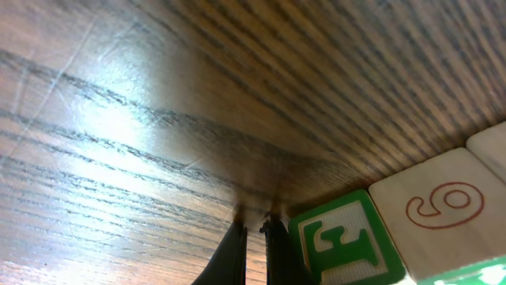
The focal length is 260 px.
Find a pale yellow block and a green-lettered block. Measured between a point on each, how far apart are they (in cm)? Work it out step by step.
Pale yellow block: pixel (445, 241), depth ≈ 6.5 cm
Green-lettered block: pixel (337, 233), depth ≈ 8.0 cm
Offset in the image plane ≈ 2.3 cm
Depth offset = 8.0 − 6.5 = 1.5 cm
Straight-line distance = √(offset in the image plane² + depth offset²) = √(2.3² + 1.5²) = 2.7 cm
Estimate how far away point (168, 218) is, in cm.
9.0
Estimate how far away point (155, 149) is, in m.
0.071
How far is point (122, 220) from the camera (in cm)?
9.0
